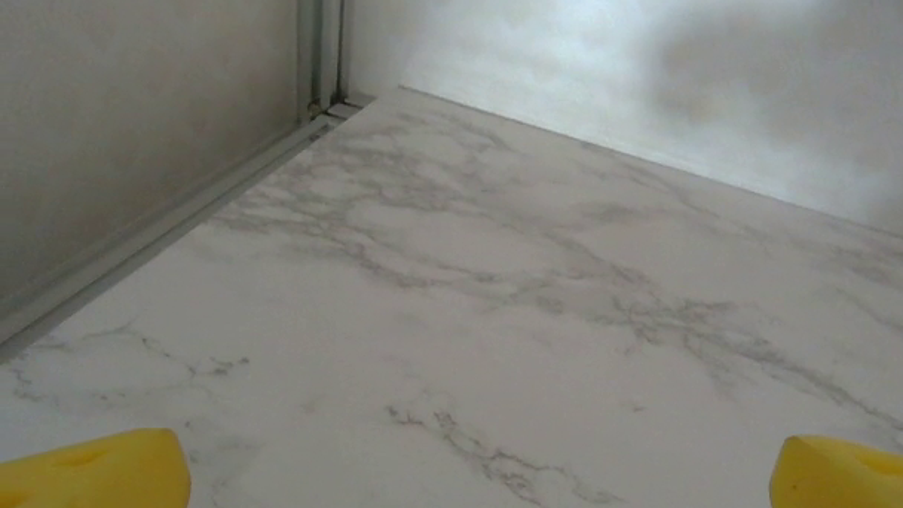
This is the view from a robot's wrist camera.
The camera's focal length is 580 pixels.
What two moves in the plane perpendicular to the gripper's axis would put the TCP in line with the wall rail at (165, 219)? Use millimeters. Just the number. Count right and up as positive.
[-181, -58]
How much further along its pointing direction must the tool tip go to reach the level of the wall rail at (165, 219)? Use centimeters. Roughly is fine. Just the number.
23
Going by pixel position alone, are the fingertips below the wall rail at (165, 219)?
yes
